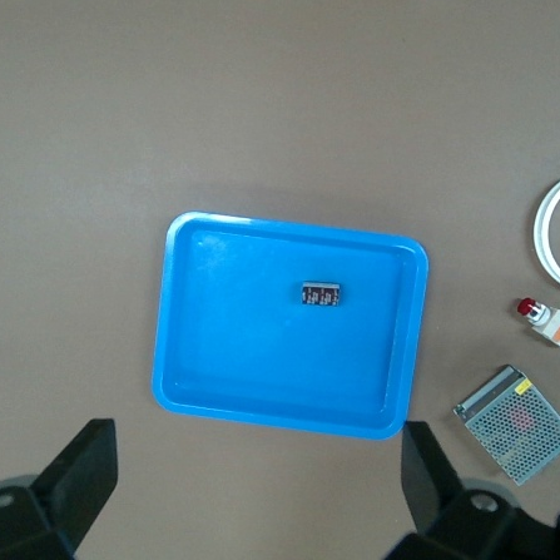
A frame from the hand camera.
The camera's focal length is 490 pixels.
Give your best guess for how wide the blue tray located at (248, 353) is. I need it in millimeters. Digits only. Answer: 334
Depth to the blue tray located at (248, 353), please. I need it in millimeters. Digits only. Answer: 656
